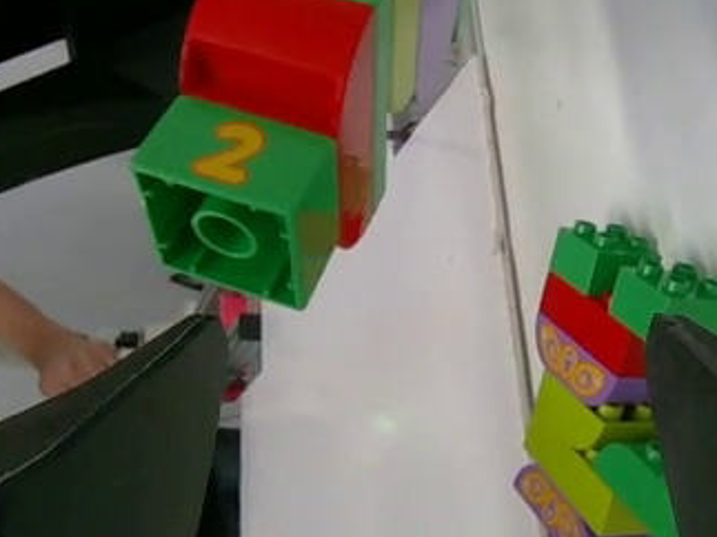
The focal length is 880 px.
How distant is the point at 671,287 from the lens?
297 millimetres

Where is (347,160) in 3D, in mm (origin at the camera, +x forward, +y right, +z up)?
(169, -2, 21)

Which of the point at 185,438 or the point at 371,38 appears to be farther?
the point at 371,38

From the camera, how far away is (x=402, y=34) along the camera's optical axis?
17.6 centimetres

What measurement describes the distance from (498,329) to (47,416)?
37.2 cm

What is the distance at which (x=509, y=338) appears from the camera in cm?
44.8

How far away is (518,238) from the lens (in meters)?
0.455

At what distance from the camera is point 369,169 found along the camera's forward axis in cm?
18.4

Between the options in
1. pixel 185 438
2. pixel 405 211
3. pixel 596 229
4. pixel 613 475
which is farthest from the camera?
pixel 405 211

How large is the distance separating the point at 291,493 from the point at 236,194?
0.694 m

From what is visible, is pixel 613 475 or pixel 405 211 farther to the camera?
pixel 405 211

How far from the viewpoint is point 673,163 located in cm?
33.9

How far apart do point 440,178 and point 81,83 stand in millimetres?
341

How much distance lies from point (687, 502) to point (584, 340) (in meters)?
0.218

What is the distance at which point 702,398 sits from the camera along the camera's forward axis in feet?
0.381

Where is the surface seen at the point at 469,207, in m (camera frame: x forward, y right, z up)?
(0.504, 0.065, 0.036)

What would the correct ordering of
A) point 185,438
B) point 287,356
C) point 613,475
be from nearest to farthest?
point 185,438 < point 613,475 < point 287,356

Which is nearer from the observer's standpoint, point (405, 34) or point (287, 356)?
point (405, 34)

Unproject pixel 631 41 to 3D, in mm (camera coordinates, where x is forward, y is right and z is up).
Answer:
(371, 121, 101)

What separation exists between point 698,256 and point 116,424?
269 millimetres

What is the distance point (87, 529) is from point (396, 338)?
50.3 cm

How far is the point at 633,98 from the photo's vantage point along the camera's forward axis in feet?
1.203

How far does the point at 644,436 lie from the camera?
329mm
